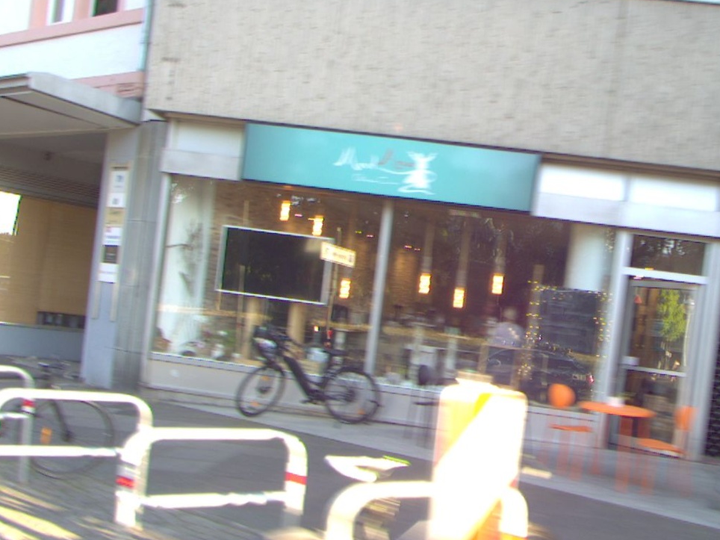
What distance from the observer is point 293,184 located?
978 centimetres

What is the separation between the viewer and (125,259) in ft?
36.1

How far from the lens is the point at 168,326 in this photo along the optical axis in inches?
425

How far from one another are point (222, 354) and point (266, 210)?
2.37m

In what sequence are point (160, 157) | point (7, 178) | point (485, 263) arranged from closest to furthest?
point (160, 157) < point (7, 178) < point (485, 263)

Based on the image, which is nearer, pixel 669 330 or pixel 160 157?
pixel 669 330

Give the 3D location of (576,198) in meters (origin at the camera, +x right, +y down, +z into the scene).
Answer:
(2.69, -0.87, 8.98)

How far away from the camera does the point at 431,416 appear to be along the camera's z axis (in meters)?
9.28

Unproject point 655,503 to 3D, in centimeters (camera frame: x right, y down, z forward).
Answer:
(270, 205, 628)

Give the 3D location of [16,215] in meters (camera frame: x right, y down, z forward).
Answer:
(-5.82, -0.84, 14.24)

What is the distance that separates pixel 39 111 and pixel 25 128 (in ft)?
5.29

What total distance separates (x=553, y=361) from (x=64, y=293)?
9.48 m

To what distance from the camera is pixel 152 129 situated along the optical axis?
35.8ft

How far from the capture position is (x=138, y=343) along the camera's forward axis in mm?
10691

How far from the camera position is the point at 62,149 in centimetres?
1333

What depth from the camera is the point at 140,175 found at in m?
11.0

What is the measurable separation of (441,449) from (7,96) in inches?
272

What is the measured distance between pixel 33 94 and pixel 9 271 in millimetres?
4980

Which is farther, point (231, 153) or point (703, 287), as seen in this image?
point (231, 153)

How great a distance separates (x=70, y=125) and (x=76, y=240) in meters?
3.63

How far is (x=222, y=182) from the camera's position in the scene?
33.7 feet

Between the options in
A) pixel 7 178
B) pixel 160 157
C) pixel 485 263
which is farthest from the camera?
pixel 485 263

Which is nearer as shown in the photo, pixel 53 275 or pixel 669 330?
pixel 669 330
